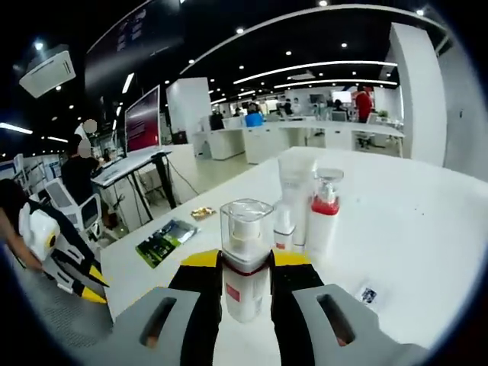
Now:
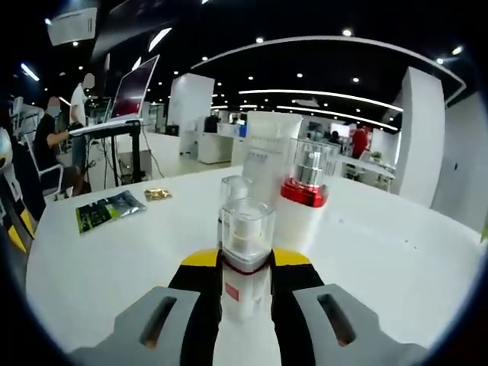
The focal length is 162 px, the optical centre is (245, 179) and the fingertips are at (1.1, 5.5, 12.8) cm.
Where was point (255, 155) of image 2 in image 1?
[289, 184]
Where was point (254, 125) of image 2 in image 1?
[285, 165]
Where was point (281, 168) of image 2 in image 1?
[308, 192]
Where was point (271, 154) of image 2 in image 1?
[300, 182]
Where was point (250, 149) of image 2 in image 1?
[285, 181]
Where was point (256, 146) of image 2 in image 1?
[289, 178]
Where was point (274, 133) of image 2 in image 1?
[300, 168]
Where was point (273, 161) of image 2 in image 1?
[302, 187]
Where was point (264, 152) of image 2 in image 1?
[295, 181]
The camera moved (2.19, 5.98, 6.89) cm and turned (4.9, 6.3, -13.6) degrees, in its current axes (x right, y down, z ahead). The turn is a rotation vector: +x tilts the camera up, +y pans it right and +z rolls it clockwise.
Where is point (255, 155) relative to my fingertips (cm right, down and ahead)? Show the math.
In image 1: (289, 184)
Lens distortion: small
Corrected for the turn = (289, 184) rotated by (-4.9, -6.3, 13.6) degrees = (267, 206)
Shift in y = 206 − 155 = 51 px
Pixels from centre = 206 − 179 = 27 px
Depth = (focal length × move down − pixels from centre × move ahead) / shift = (162 × 5.98 − 27 × 6.89) / 51 = (968.76 − 186.03) / 51 = 782.73 / 51 = 15.3 cm
Right of the camera = (x − centre x) × depth / focal length = (255 − 245) × 15.3 / 162 = 0.9 cm
Down from the camera = (y − centre y) × depth / focal length = (155 − 179) × 15.3 / 162 = -2.3 cm
Offset = (right, down, depth) − fingertips = (0.9, -2.3, 15.3) − (1.1, 5.5, 12.8) = (-0.2, -7.8, 2.5) cm
Between the fingers? no
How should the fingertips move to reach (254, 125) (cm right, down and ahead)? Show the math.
In image 1: (285, 165)
Lens distortion: small
Corrected for the turn = (285, 165) rotated by (-4.9, -6.3, 13.6) degrees = (267, 186)
Shift in y = 186 − 125 = 61 px
Pixels from centre = 186 − 179 = 7 px
Depth = (focal length × move down − pixels from centre × move ahead) / shift = (162 × 5.98 − 7 × 6.89) / 61 = (968.76 − 48.23) / 61 = 920.53 / 61 = 15.1 cm
Right of the camera ≈ 0.9 cm
Down from the camera ≈ -5.3 cm
Offset = (right, down, depth) − fingertips = (0.9, -5.3, 15.1) − (1.1, 5.5, 12.8) = (-0.2, -10.8, 2.3) cm
Between the fingers? no
